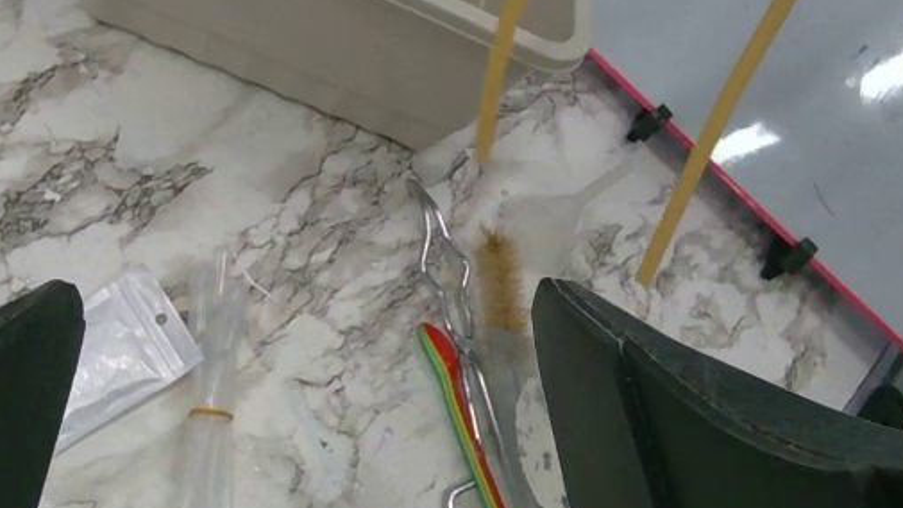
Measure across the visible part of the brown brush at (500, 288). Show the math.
Real size ≈ 6.7 cm
Opposite edges: (494, 230), (506, 331)
Size in pixels = √((506 − 494)² + (331 − 230)²) = 102 px
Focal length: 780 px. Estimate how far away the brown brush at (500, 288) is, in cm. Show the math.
Distance = focal length × real size ÷ size in pixels = 780 × 6.7 ÷ 102 = 51.2 cm
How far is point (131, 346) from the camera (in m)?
0.380
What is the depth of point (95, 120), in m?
0.444
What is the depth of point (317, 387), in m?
0.424
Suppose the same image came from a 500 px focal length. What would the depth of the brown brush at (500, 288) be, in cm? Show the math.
Distance = focal length × real size ÷ size in pixels = 500 × 6.7 ÷ 102 = 32.8 cm
